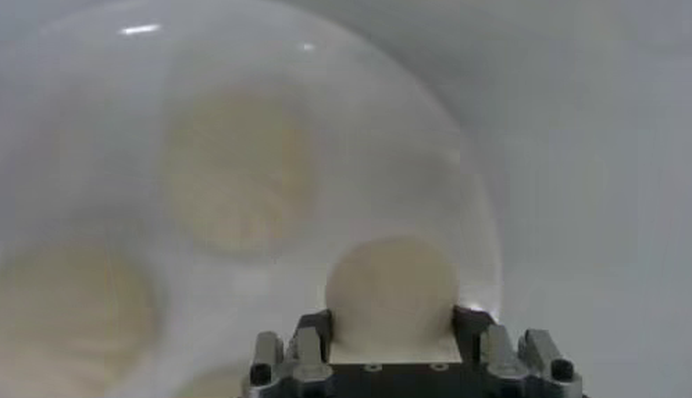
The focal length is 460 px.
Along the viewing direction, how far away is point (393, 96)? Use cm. around 26.3 centimeters
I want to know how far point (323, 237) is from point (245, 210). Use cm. around 4.8 centimeters
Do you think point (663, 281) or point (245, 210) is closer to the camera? point (245, 210)
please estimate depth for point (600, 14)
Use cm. around 31.7 centimeters
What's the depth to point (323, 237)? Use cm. around 27.5 centimeters
